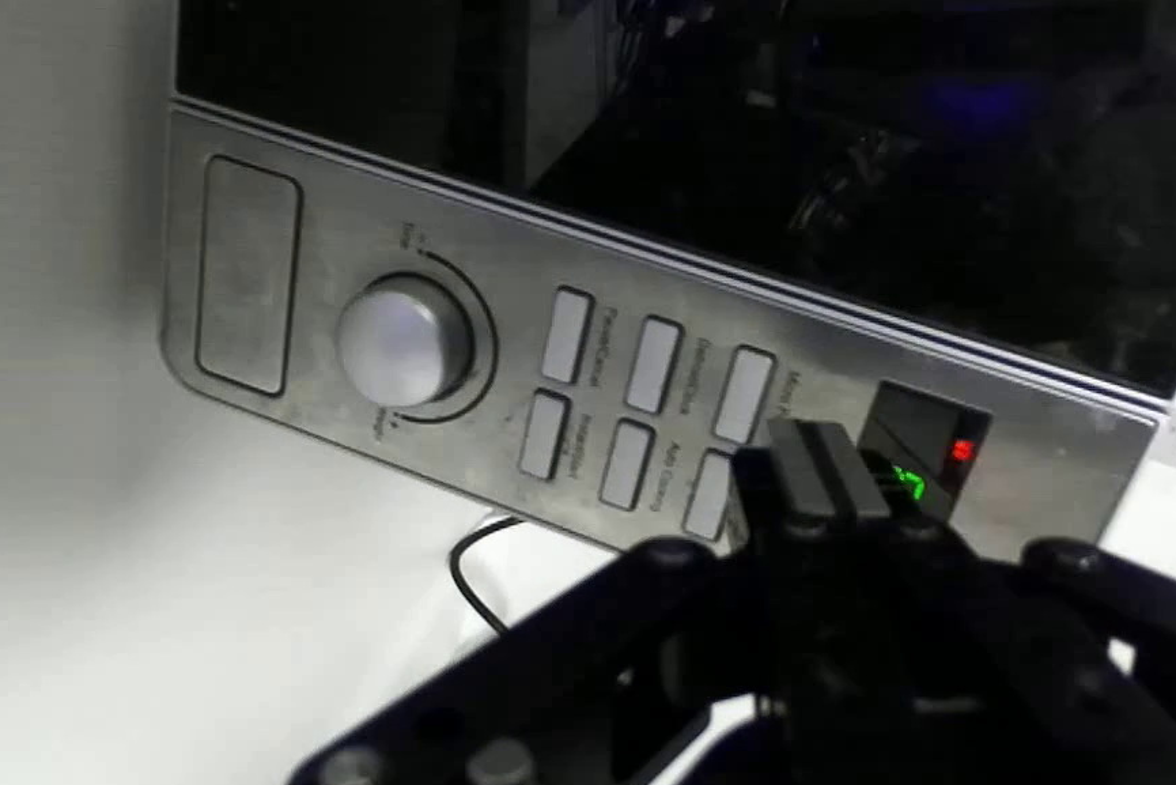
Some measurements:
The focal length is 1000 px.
Input: If you counted objects on each side of the photo's vertical midline, which side's count, left or right, would leave out the round knob? Answer in JSON.
Output: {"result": "right"}
Input: Is a small leftward camera yaw a good way to centre the round knob? Answer in JSON.
Output: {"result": "yes"}
